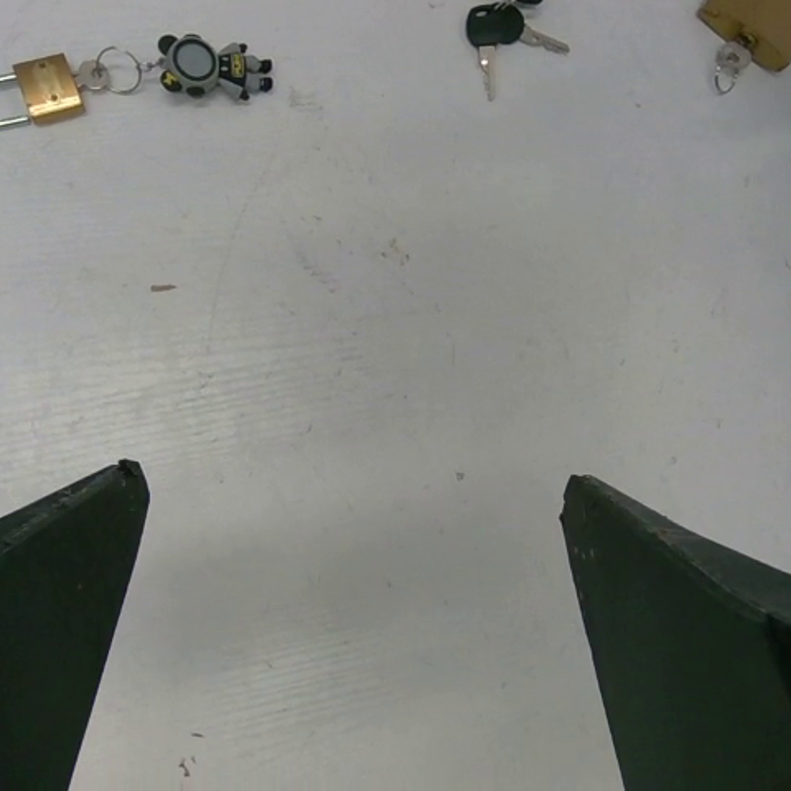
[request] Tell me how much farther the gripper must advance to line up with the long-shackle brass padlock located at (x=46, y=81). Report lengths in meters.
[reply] 0.266
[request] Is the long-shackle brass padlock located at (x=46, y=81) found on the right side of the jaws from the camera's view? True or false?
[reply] false
